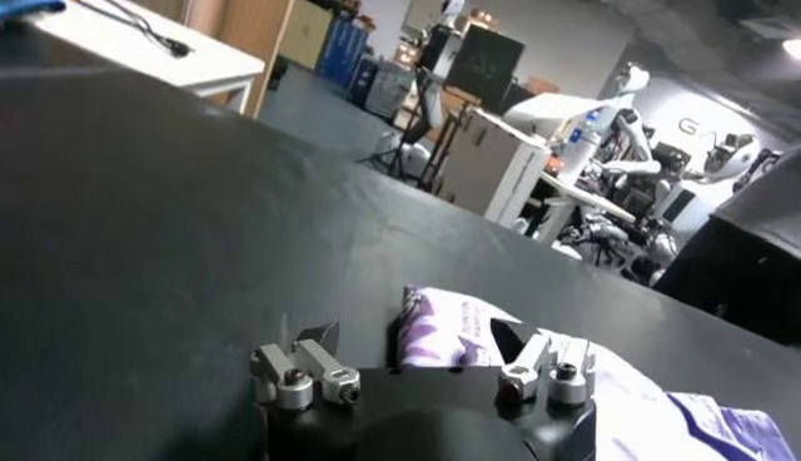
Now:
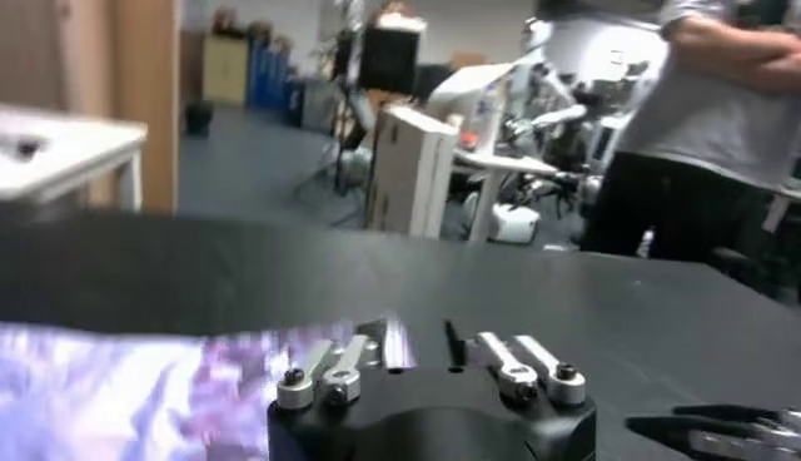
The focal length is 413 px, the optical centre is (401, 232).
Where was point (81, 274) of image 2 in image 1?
[261, 175]
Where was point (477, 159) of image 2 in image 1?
[560, 184]
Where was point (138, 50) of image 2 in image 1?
out of view
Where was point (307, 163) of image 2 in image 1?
[365, 143]
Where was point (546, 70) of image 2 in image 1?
[634, 118]
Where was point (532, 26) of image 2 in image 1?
[631, 71]
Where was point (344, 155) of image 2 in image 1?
[404, 146]
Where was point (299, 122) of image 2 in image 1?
[363, 101]
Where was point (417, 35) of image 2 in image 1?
[522, 48]
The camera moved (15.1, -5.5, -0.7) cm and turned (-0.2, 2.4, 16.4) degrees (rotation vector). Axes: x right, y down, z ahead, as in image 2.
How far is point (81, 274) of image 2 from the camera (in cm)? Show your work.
Match in image 1: (261, 175)
Lens distortion: small
Without the rotation = (261, 175) rotated by (0.2, -2.4, -16.4) degrees = (231, 218)
Shift in x = 231 - 81 = 150 px
Pixels from centre = 231 - 401 = -170 px
Depth = (focal length * move right - pixels from centre * move ahead) / shift = (413 * 15.1 - (-170) * (-0.7)) / 150 = (6236.3 - 119) / 150 = 6117.3 / 150 = 40.8 cm
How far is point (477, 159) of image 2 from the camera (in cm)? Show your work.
Match in image 1: (560, 184)
Lens distortion: small
Without the rotation = (560, 184) rotated by (0.2, -2.4, -16.4) degrees = (521, 143)
Shift in x = 521 - 477 = 44 px
Pixels from centre = 521 - 401 = 120 px
Depth = (focal length * move right - pixels from centre * move ahead) / shift = (413 * 15.1 - 120 * (-0.7)) / 44 = (6236.3 - (-84)) / 44 = 6320.3 / 44 = 143.6 cm
